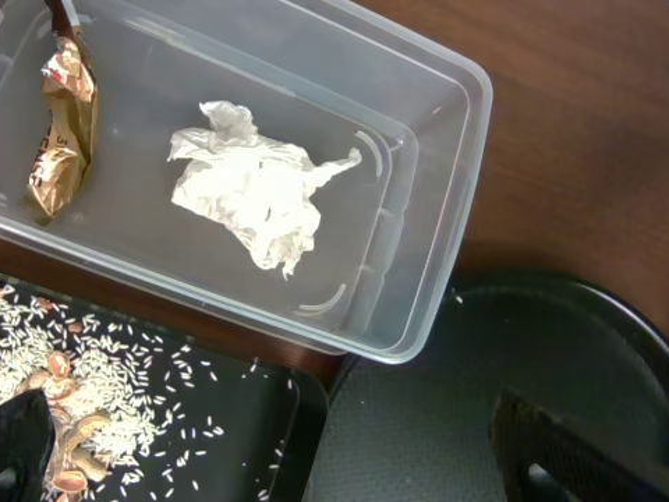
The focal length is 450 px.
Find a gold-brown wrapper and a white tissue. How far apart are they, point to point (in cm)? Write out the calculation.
Gold-brown wrapper: pixel (66, 155), depth ~ 28.9 cm
White tissue: pixel (248, 183), depth ~ 29.7 cm
Gap in the image plane ~ 11.8 cm
Depth gap = 29.7 - 28.9 = 0.8 cm
Straight-line distance = sqrt(gap in the image plane**2 + depth gap**2) = sqrt(11.8**2 + 0.8**2) = 11.8 cm
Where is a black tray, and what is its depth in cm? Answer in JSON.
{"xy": [266, 402], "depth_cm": 32.7}
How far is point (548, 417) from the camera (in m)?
0.077
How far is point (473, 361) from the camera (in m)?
0.360
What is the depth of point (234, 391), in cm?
32.4
